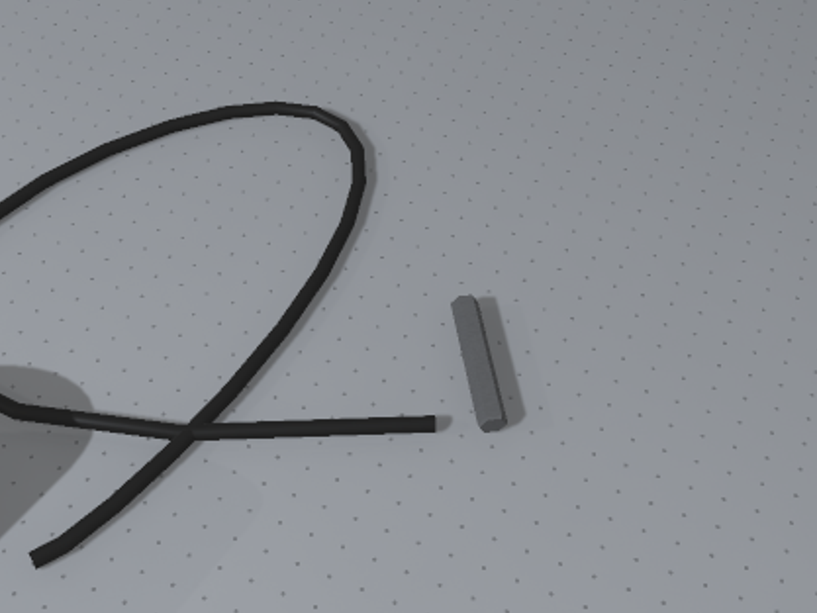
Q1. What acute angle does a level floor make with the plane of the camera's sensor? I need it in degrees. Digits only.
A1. 39

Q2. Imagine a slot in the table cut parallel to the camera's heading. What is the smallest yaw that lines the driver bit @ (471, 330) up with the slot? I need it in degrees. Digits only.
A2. 13

